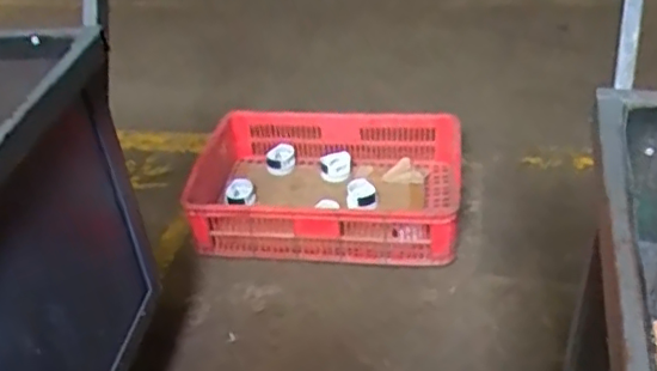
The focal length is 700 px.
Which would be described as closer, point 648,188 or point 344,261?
point 648,188

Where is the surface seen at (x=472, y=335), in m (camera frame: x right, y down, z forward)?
(0.288, 0.300, 1.400)

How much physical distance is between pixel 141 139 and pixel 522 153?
0.98 metres

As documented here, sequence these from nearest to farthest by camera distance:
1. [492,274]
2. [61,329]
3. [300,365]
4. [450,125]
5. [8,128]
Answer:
[8,128]
[61,329]
[300,365]
[492,274]
[450,125]

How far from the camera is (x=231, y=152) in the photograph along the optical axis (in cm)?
186.0

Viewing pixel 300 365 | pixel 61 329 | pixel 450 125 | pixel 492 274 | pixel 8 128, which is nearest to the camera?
pixel 8 128

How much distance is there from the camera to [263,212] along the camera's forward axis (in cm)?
152.2

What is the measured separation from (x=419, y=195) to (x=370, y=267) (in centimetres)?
33.5

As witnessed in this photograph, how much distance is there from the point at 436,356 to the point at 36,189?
0.83m

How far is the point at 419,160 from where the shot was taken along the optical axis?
1797 millimetres

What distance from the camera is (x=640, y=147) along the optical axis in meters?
0.80

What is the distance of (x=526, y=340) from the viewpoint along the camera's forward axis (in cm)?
140.6

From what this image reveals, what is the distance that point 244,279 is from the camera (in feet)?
5.01

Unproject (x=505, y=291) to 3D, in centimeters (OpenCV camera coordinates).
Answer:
(37.7, 22.5, 148.9)

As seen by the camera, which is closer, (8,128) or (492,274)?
(8,128)

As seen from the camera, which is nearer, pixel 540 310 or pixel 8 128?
pixel 8 128

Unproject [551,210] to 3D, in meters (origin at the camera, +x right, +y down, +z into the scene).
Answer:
(0.495, 0.054, 1.558)

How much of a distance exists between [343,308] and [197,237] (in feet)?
1.19

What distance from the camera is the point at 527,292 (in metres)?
1.48

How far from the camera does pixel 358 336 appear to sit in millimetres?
1375

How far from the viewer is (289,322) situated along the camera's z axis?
4.815ft

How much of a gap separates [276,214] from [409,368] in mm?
432

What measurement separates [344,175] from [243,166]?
1.024ft
